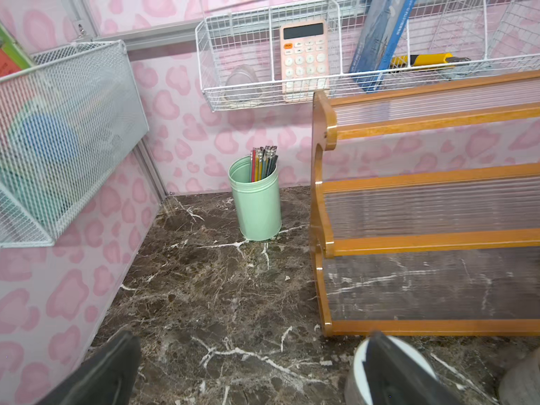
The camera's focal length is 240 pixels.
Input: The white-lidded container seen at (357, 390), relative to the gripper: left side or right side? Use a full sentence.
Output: To line up with the white-lidded container seen at (357, 390), the gripper must shift right.
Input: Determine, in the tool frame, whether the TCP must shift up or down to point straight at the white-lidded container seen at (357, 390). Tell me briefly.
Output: Go down.
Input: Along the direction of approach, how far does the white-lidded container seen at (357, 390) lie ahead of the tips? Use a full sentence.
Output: Only counting the approach direction, the white-lidded container seen at (357, 390) is forward of the fingertip plane by 8.1 cm.
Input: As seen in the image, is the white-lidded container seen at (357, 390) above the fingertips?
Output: No.
